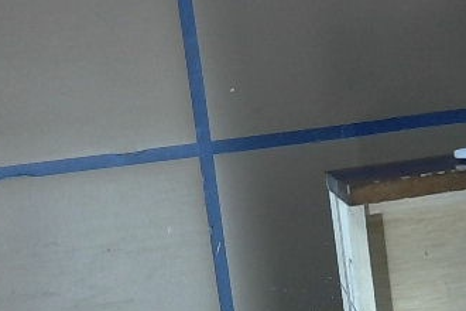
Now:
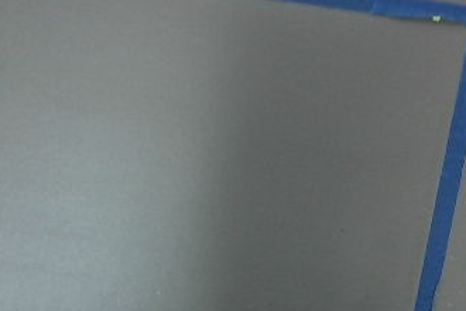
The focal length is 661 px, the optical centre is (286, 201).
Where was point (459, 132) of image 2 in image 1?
out of view
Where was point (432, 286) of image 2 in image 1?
out of view
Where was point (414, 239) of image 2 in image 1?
out of view
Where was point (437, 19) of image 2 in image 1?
out of view
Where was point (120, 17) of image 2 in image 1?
out of view
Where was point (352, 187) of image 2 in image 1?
out of view
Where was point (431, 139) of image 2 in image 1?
out of view
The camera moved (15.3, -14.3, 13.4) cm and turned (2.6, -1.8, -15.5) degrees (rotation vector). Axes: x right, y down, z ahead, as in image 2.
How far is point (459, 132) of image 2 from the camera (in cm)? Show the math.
In image 1: out of view, so can't triangulate
Estimated depth ≈ 30.8 cm
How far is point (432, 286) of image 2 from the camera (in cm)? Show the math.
In image 1: out of view, so can't triangulate
Estimated depth ≈ 31.9 cm
